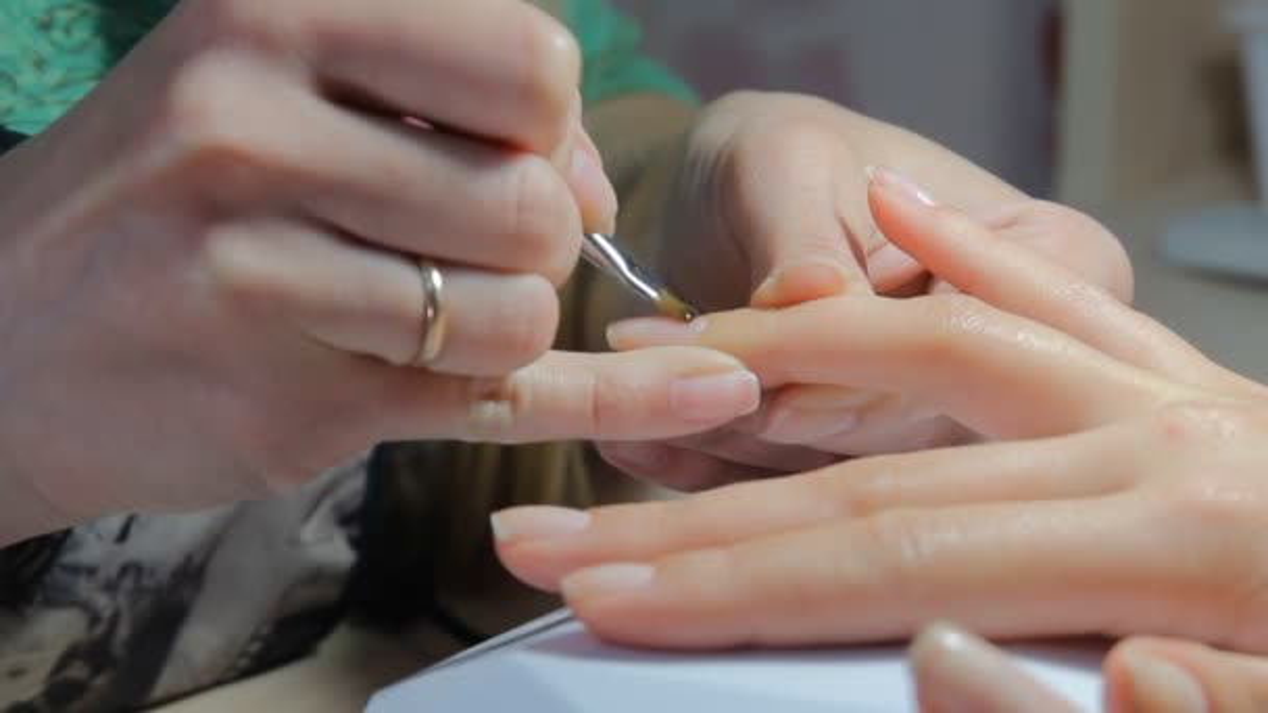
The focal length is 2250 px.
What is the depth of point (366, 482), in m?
0.57
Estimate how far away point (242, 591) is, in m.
0.54
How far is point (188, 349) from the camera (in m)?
0.40
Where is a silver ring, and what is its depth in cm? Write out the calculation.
Pixel: (430, 315)
Edge pixels: (428, 365), (432, 263)
Apparent size = sqrt((432 - 428)**2 + (365 - 263)**2) = 102 px
Physical size ~ 1.8 cm
Distance = focal length * physical size / apparent size = 2250 * 1.8 / 102 = 39.7 cm
